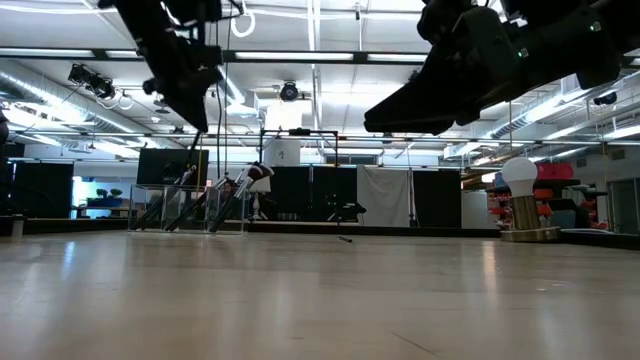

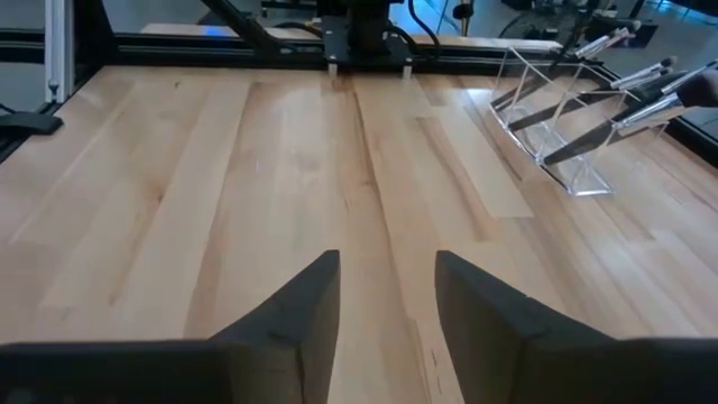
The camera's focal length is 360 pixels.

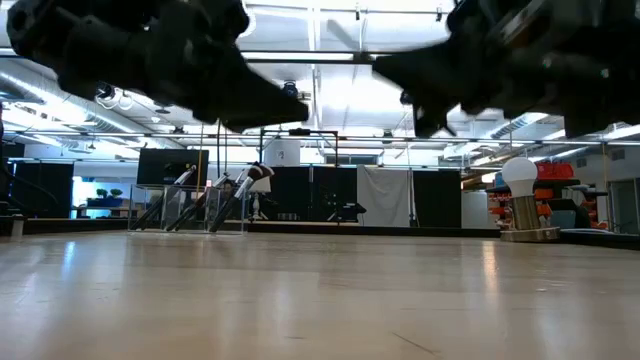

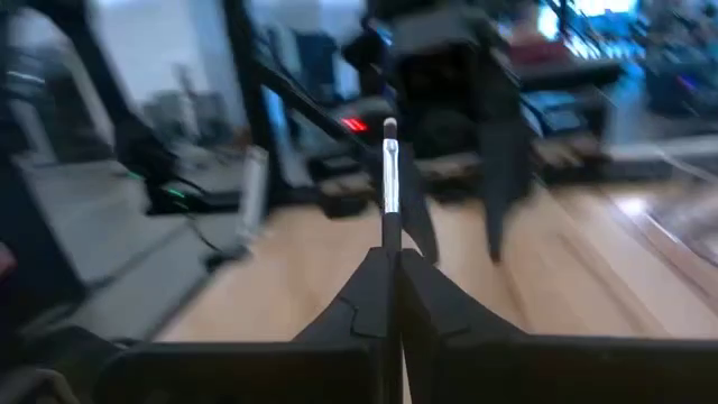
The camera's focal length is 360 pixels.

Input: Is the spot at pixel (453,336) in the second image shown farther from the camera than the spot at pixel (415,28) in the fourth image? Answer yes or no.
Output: no
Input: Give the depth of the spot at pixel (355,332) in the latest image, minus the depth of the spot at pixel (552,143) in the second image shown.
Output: -31.5 centimeters
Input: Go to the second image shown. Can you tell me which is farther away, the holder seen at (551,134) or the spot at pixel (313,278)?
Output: the holder seen at (551,134)
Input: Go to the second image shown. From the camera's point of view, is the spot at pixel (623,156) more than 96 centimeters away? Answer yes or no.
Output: no
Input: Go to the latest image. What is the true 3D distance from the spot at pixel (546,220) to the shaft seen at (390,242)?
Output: ~41.2 centimeters
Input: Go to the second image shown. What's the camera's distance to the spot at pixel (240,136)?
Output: ~37.9 centimeters
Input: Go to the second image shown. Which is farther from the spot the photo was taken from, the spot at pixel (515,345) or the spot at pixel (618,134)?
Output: the spot at pixel (618,134)
